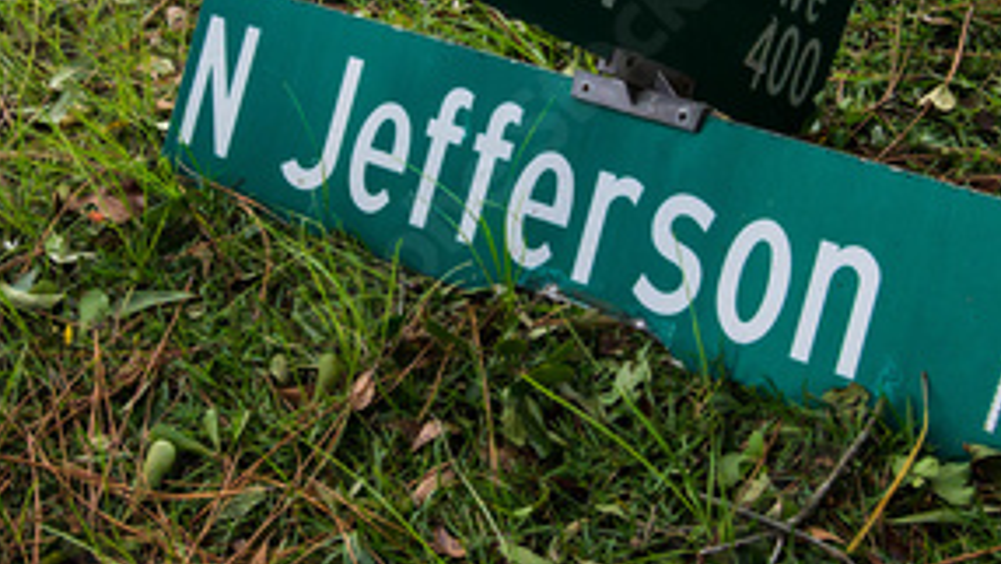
Query: Roughly how far is the surface at [999, 257] from the metal sign bracket at [642, 92] in the actual scene? Answer in m. Format: JSON
Result: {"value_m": 0.36}
Query: Roughly how far is the green street sign at [743, 246] from the surface at [47, 82] in the actual scene? Answer in m. Format: JSON
Result: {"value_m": 1.07}
Query: Roughly how far is the surface at [320, 499] from the surface at [677, 148] in the actual scene? Answer in m. Format: JSON
Result: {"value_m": 0.48}
Query: please estimate depth for the metal sign bracket at [642, 92]
Answer in m. Format: JSON
Result: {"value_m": 1.55}
Query: I'd like the distance from the camera to the surface at [47, 82]. Answer in m. Format: JSON
Result: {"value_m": 2.16}
Query: The green street sign at [743, 246] — depth? Answer in m. Format: JSON
Result: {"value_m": 1.52}
Query: What's the distance to the surface at [999, 257] from the camera position? Answer in m. Format: JSON
Result: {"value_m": 1.42}
